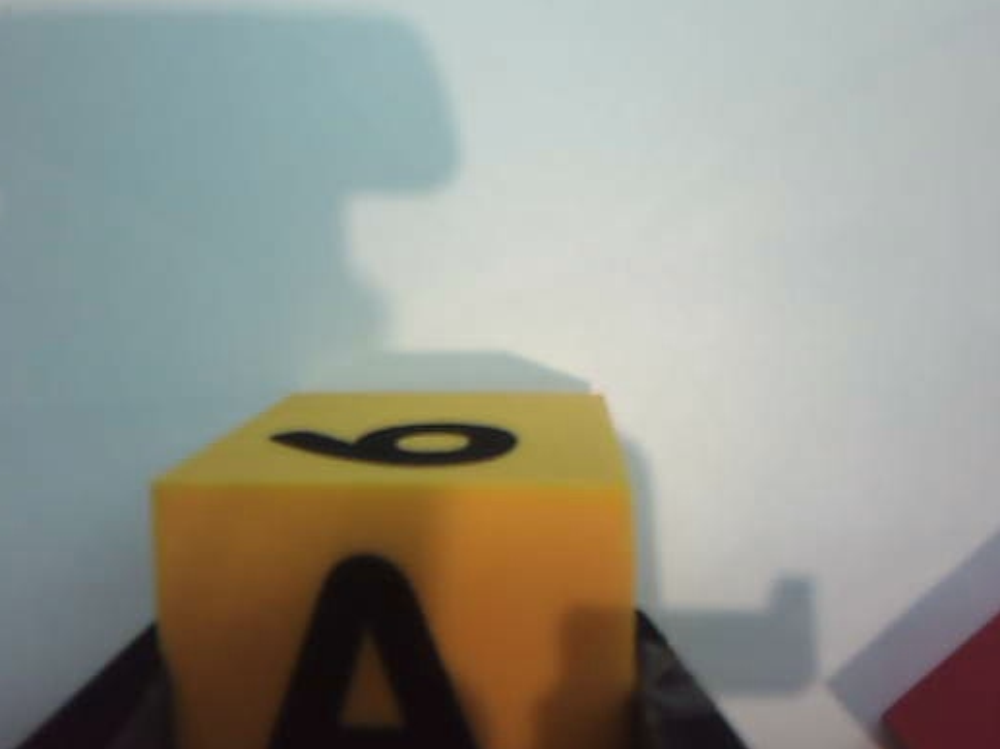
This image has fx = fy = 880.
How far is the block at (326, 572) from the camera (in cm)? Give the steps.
Actual size ≈ 4.7 cm
Edge pixels: (157, 572), (633, 572)
Size in the image = 633 − 157 = 476 px
Distance = focal length × actual size / size in the image = 880 × 4.7 / 476 = 8.7 cm
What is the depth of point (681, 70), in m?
0.143
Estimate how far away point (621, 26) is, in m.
0.142
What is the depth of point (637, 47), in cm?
14.2
